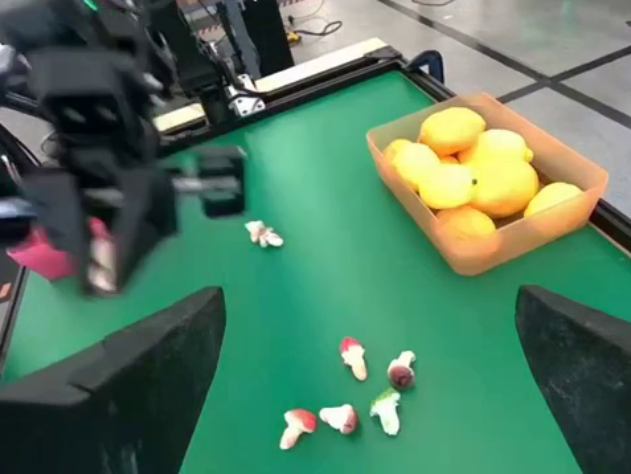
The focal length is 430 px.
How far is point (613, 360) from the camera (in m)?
0.074
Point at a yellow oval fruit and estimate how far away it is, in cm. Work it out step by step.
Location: (455, 125)
Edges: (419, 142), (483, 119)
Apparent span = √((483 − 419)² + (142 − 119)²) = 68 px
Real span ≈ 8.1 cm
Depth = focal length × real span / apparent span = 430 × 8.1 / 68 = 51.2 cm
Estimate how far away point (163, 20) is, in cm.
63.2
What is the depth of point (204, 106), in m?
0.817
